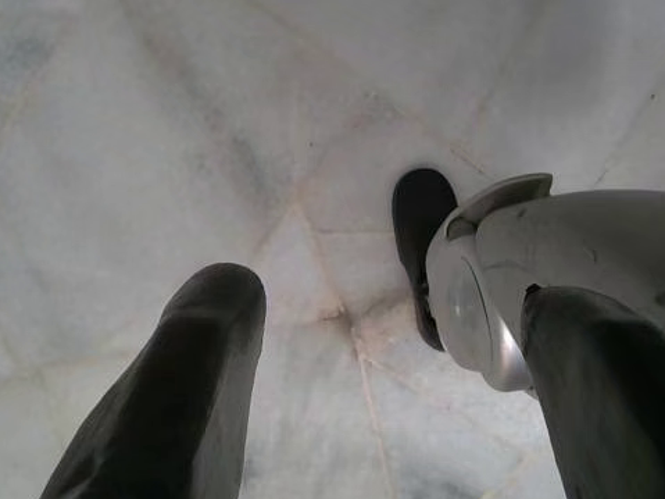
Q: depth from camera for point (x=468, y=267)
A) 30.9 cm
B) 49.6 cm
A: A) 30.9 cm
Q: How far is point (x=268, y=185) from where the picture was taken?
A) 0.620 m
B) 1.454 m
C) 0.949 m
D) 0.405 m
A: A) 0.620 m
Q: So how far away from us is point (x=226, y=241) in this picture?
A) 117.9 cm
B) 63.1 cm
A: B) 63.1 cm
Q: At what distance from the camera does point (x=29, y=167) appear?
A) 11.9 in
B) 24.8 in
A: B) 24.8 in
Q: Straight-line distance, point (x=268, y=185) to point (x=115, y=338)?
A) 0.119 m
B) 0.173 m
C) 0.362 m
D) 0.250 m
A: D) 0.250 m
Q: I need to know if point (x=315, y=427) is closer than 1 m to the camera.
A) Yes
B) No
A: A) Yes
